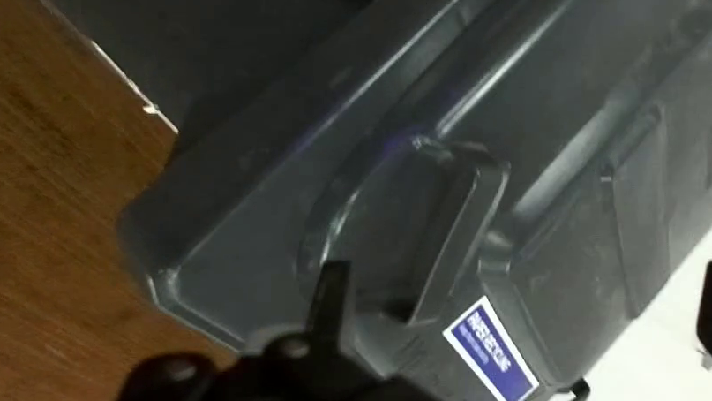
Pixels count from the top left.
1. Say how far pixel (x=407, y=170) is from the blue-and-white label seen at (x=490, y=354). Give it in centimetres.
Roughly 18.2cm.
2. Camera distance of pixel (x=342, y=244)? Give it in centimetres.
Roughly 31.2cm.
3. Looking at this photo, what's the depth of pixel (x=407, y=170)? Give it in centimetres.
Roughly 30.8cm.
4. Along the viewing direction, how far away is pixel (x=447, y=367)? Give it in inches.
Roughly 16.0in.
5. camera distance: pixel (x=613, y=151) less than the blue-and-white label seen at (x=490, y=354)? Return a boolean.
True
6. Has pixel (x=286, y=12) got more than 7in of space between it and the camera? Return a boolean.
True
